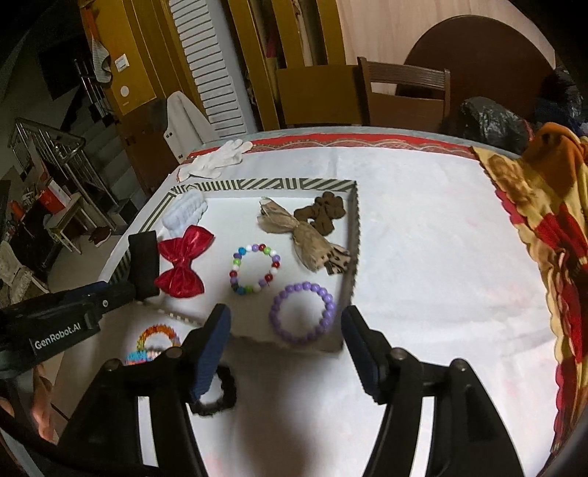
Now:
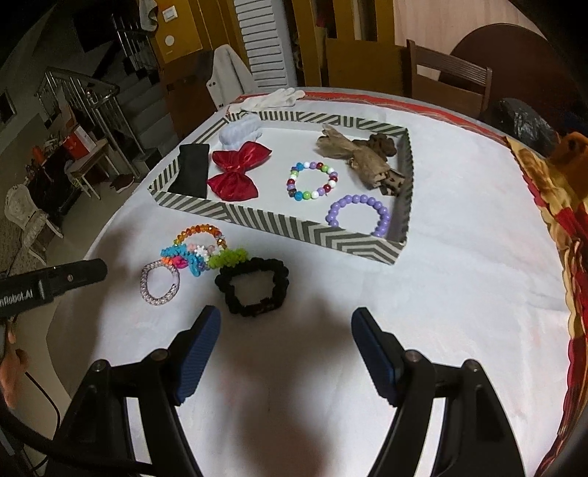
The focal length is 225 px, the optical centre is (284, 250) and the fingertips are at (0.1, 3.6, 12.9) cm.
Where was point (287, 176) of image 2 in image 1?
[230, 266]
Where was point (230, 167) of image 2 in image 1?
[175, 260]
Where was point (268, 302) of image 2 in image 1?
[221, 405]
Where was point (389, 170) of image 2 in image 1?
[332, 248]
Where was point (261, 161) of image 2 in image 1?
[206, 247]
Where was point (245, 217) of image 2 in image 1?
[194, 319]
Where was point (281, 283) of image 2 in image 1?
[230, 388]
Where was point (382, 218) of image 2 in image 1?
[327, 308]
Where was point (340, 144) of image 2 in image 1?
[280, 221]
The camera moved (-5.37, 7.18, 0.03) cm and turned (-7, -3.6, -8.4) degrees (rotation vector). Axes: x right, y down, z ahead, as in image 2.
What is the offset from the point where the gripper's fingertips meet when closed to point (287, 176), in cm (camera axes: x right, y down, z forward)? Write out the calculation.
Same point in image 1: (230, 266)
Lens distortion: small
Corrected for the turn = (230, 266) rotated by (7, 3.6, 8.4) degrees = (245, 232)
Parallax in y = 232 − 176 = 56 px
Pixels from centre = 232 − 250 = -18 px
Depth = (focal length × move down − pixels from centre × move ahead) / parallax = (225 × 7.18 − (-18) × 0.03) / 56 = (1615.5 − (-0.54)) / 56 = 1616.04 / 56 = 28.9 cm
Right of the camera ≈ 0.5 cm
Down from the camera ≈ -10.0 cm
Offset = (right, down, depth) − fingertips = (0.5, -10.0, 28.9) − (0.1, 3.6, 12.9) = (0.4, -13.6, 16.0) cm
Between the fingers? no
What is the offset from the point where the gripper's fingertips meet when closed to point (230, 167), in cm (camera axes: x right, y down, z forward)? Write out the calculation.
Same point in image 1: (175, 260)
Lens distortion: too large to triangulate
Depth ≈ 28.2 cm
Right of the camera ≈ -7.2 cm
Down from the camera ≈ -11.3 cm
Offset = (right, down, depth) − fingertips = (-7.2, -11.3, 28.2) − (0.1, 3.6, 12.9) = (-7.3, -14.9, 15.3) cm
Between the fingers? no
